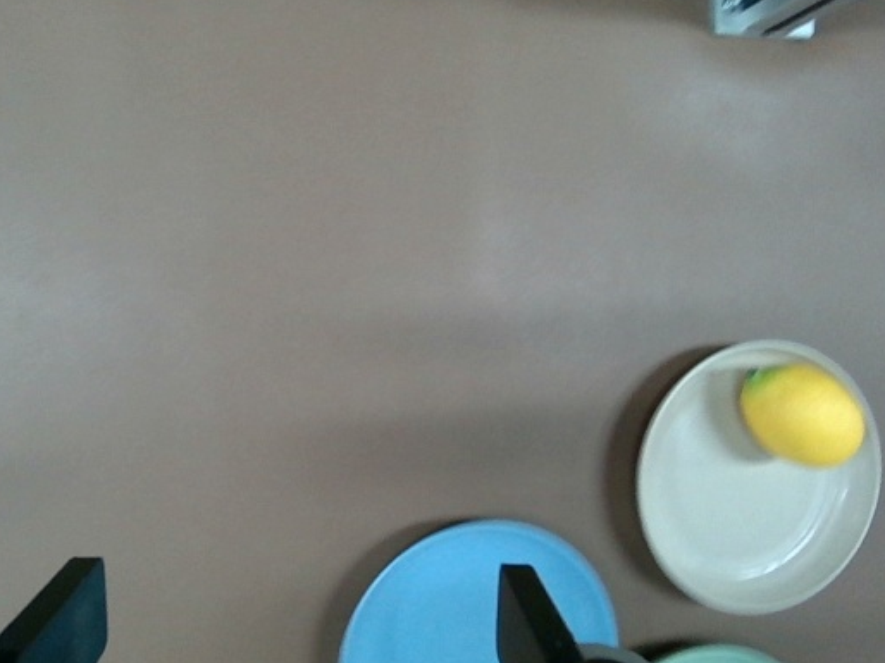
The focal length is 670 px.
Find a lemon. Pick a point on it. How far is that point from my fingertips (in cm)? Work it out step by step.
Where the fingertips would meet: pixel (302, 595), depth ≈ 16.4 cm
Lemon: pixel (803, 414), depth ≈ 44.2 cm
Ahead = object depth - fingertip depth = 44.2 - 16.4 = 27.8 cm
Right of the fingertips ≈ 31.7 cm
Down from the fingertips ≈ -1.5 cm
Total distance = √(ahead² + right² + down²) = √(27.8² + 31.7² + (-1.5)²) = 42.2 cm
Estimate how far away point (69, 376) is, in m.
0.431
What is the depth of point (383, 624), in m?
0.457
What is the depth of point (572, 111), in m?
0.477
